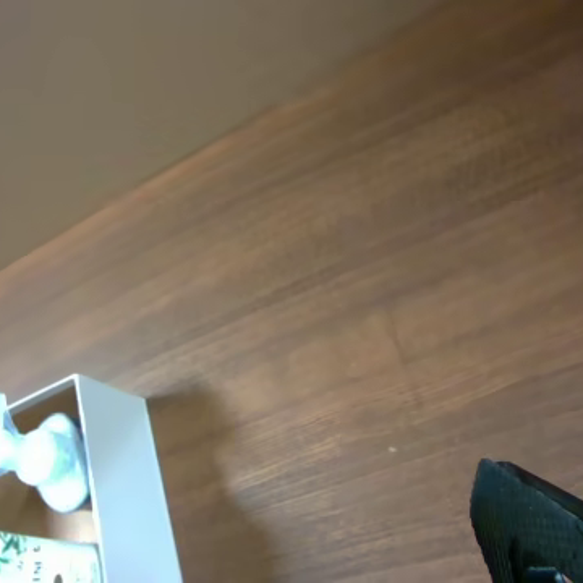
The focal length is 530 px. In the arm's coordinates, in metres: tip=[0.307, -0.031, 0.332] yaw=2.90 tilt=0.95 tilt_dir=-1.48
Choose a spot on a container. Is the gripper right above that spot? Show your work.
Container: at (125, 485)
Where the gripper would land: (430, 531)
Offset right in the picture: about -0.230 m
Offset up in the picture: about 0.034 m
Picture right, in the arm's axes = (cos(yaw), sin(yaw)) = (cos(2.90), sin(2.90)) = (-0.971, 0.239)
Picture up, in the arm's axes = (-sin(yaw), cos(yaw)) = (-0.239, -0.971)
Move = offset right * picture right + offset up * picture up = -0.230 * (-0.971, 0.239) + 0.034 * (-0.239, -0.971) = (0.215, -0.088) m
New position = tip + move = (0.307, -0.031) + (0.215, -0.088) = (0.522, -0.119) m
Length of the move = sqrt(0.215^2 + (-0.088)^2) = 0.232 m
Lined up (within 0.02 m)? 0.232 >= 0.02, so no
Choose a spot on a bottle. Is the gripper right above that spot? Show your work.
Bottle: at (36, 454)
Where the gripper would land: (430, 531)
Offset right in the picture: about -0.265 m
Offset up in the picture: about 0.050 m
Picture right, in the arm's axes = (cos(yaw), sin(yaw)) = (cos(2.90), sin(2.90)) = (-0.971, 0.239)
Picture up, in the arm's axes = (-sin(yaw), cos(yaw)) = (-0.239, -0.971)
Move = offset right * picture right + offset up * picture up = -0.265 * (-0.971, 0.239) + 0.050 * (-0.239, -0.971) = (0.245, -0.112) m
New position = tip + move = (0.307, -0.031) + (0.245, -0.112) = (0.552, -0.143) m
Length of the move = sqrt(0.245^2 + (-0.112)^2) = 0.269 m
Lined up (within 0.02 m)? 0.269 >= 0.02, so no
